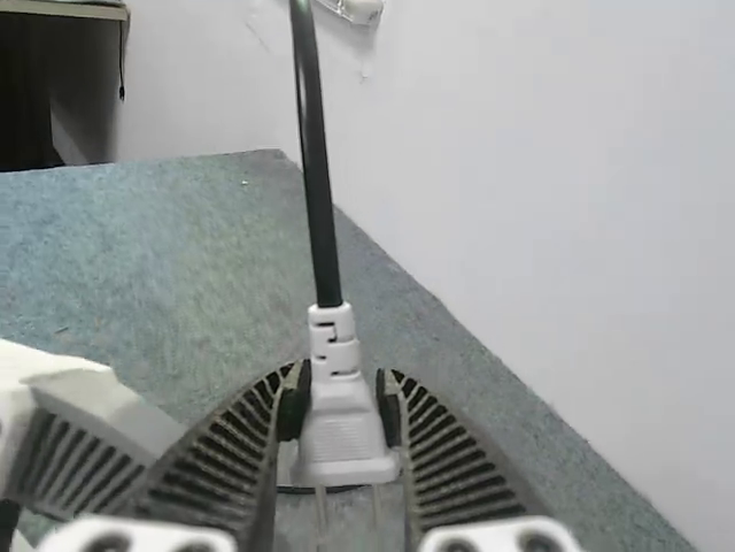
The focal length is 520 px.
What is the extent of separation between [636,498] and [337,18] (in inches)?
26.54

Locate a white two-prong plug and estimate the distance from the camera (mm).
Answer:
(339, 429), 121 mm

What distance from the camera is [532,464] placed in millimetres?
510

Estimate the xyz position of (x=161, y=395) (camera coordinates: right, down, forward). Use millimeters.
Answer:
(-184, 100, 439)

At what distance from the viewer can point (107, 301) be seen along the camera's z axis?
1.620 feet

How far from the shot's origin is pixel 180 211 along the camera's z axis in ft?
2.059

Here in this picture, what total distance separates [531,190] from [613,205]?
0.283ft

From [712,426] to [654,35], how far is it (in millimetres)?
352

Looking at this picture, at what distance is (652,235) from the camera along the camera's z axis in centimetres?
47.8

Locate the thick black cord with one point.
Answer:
(316, 173)

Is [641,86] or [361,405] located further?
[641,86]

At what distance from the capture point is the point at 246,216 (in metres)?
0.659

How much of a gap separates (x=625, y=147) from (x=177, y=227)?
0.482m

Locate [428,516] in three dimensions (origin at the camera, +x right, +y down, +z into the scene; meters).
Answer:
(0.007, 0.036, 0.078)

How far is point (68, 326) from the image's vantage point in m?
0.461

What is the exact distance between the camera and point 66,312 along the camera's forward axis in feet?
1.543

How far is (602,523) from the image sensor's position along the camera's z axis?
1.588 ft

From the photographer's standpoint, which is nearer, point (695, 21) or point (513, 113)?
point (695, 21)
